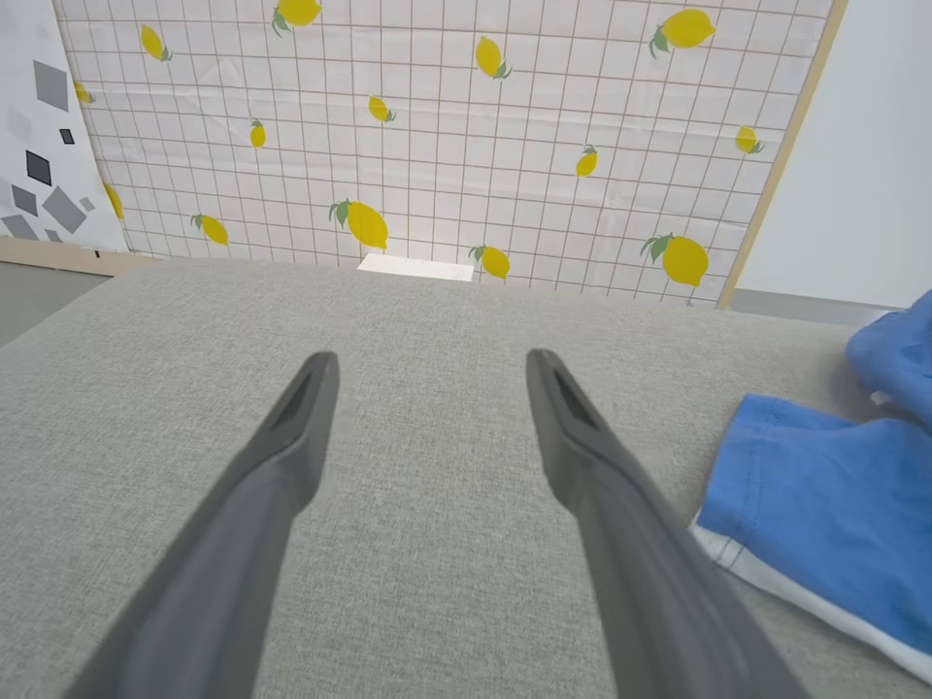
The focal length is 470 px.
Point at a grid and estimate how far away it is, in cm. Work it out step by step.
Position in the image: (423, 125)
Edge pixels: (94, 153), (787, 153)
Span in the image = 787 - 94 = 693 px
Physical span ≈ 128.3 cm
Distance from the camera = focal length × physical span / span in the image = 470 × 128.3 / 693 = 87.0 cm
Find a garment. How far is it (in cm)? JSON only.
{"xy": [881, 504], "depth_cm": 18.8}
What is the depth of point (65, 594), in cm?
18.2
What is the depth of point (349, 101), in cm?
81.8
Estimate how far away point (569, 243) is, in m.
0.874
